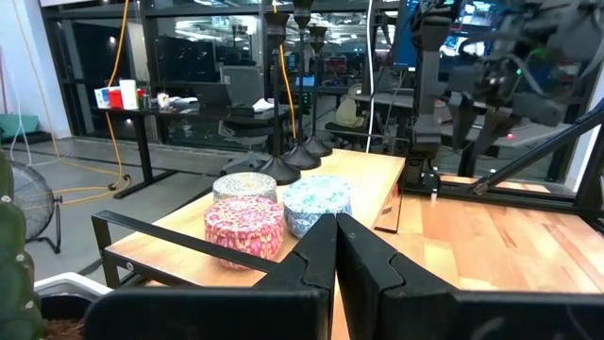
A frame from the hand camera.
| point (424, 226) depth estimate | 0.606 m. |
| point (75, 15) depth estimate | 3.561 m. |
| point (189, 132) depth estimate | 3.749 m. |
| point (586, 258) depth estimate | 0.513 m. |
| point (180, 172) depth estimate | 3.157 m. |
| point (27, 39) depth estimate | 3.445 m. |
